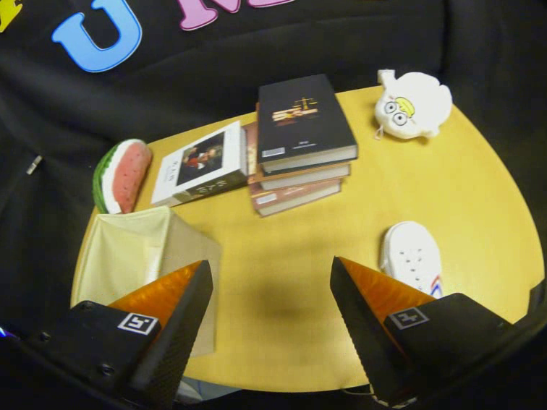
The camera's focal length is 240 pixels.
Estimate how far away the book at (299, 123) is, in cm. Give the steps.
True span ≈ 16.7 cm
Edge pixels: (258, 132), (345, 115)
Span in pixels = √((345 − 258)² + (132 − 115)²) = 89 px
Distance = focal length × true span ÷ span in pixels = 240 × 16.7 ÷ 89 = 45.0 cm
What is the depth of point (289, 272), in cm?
36.9
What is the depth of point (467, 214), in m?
0.320
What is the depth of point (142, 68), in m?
0.645
